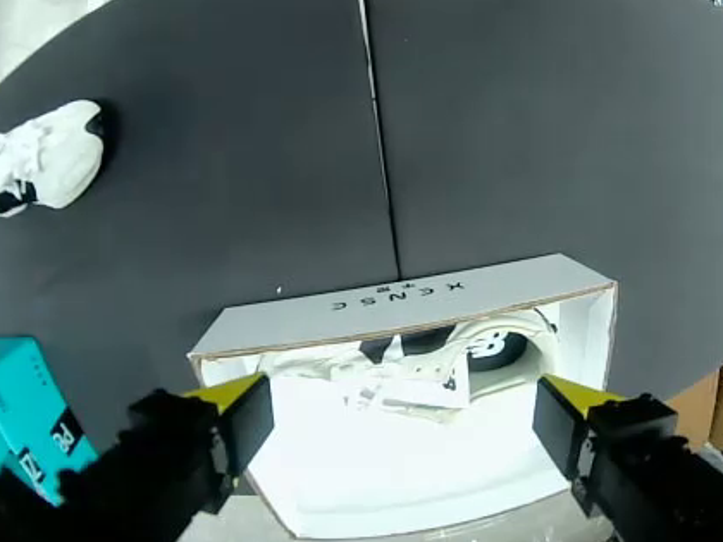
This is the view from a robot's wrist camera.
[INFO] the point at 372,449 camera distance: 41.9 cm
[INFO] the point at 222,314 depth value: 35.5 cm
[INFO] further back: the point at 284,219 or the point at 627,434: The point at 284,219
[INFO] the point at 472,162 camera range: 33.1 cm
